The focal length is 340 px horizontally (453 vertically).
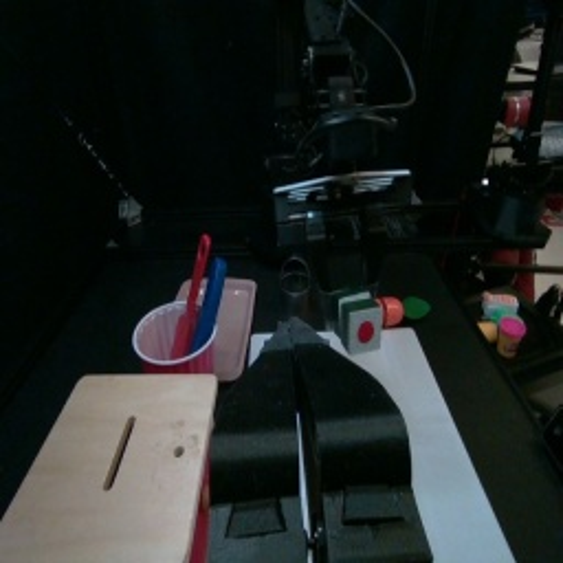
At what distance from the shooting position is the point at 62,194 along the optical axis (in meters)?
0.59

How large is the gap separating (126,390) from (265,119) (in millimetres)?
566

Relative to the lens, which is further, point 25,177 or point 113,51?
point 113,51

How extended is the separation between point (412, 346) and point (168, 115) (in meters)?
0.62

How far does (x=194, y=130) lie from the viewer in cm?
75.9

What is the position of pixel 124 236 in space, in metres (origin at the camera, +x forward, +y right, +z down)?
(0.775, -0.365, -0.080)

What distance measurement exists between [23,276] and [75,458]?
0.34 meters

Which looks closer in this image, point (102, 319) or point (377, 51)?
point (102, 319)

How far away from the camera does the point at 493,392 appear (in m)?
0.45

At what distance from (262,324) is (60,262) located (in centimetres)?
36.5

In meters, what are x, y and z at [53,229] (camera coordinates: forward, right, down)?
(0.567, -0.388, -0.067)

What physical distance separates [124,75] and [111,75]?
0.03 metres

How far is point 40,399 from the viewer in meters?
0.46

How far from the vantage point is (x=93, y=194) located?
67.8 cm

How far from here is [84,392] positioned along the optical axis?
0.32m

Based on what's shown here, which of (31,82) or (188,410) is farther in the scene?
(31,82)

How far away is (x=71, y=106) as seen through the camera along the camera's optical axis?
23.91 inches

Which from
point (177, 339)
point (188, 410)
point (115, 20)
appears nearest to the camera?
point (188, 410)

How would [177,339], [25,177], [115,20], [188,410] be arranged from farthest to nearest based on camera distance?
[115,20]
[25,177]
[177,339]
[188,410]

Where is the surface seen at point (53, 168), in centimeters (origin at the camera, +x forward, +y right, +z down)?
(56.6, -38.7, -14.5)

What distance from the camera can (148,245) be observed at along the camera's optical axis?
739 mm

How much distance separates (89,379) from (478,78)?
83.1 centimetres

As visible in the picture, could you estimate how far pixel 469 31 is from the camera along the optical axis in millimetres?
704
